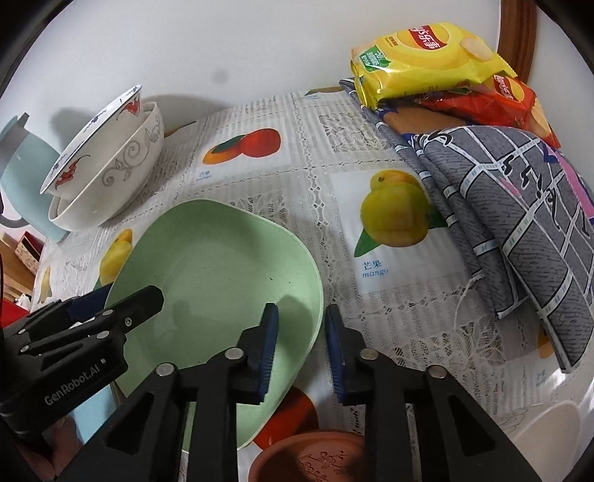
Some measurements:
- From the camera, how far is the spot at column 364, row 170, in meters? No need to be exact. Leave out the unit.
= 0.17
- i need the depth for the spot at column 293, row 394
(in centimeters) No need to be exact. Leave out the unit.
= 11
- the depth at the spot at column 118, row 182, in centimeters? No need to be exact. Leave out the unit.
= 16
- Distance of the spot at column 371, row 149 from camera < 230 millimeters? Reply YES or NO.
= YES
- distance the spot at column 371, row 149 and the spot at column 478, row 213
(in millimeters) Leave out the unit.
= 115
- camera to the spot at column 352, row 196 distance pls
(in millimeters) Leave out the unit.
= 161
